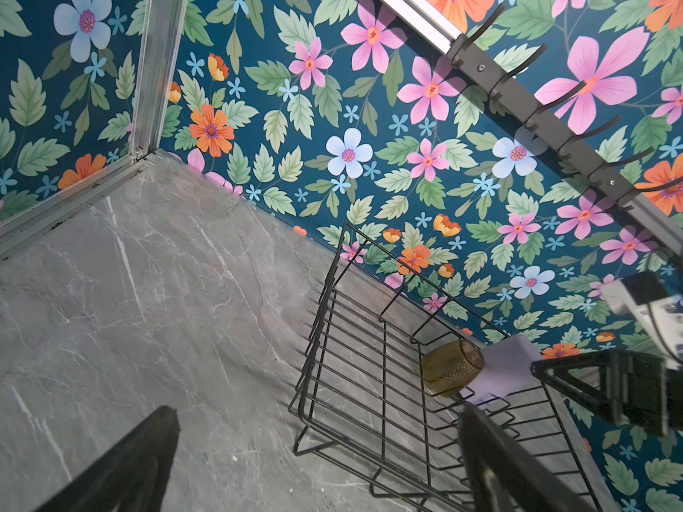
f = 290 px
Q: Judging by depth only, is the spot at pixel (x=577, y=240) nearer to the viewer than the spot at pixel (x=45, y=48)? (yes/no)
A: no
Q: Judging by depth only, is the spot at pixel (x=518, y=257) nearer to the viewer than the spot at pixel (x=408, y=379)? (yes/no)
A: no
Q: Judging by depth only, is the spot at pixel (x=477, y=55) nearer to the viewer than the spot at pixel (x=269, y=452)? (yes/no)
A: no
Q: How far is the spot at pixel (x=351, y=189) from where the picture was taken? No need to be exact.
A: roughly 59 centimeters
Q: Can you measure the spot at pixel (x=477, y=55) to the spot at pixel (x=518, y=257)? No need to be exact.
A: roughly 41 centimeters
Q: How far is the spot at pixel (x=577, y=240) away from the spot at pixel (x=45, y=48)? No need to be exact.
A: roughly 90 centimeters
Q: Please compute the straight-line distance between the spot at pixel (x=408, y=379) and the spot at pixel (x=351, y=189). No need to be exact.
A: roughly 36 centimeters
